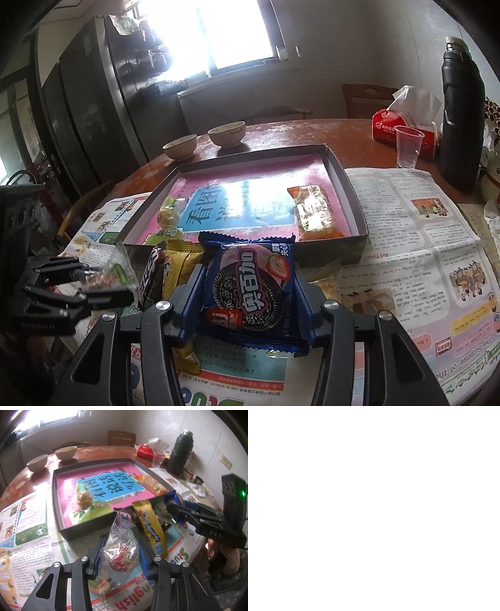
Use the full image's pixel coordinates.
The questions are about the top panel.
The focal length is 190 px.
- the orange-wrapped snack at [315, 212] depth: 18.3 centimeters
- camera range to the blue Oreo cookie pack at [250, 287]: 9.8 centimeters
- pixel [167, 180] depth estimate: 35.1 centimeters
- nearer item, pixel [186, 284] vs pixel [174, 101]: pixel [186, 284]
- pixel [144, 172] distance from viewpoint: 57.9 centimeters
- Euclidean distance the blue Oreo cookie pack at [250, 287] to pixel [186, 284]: 3.4 centimeters
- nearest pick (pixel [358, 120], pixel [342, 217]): pixel [342, 217]
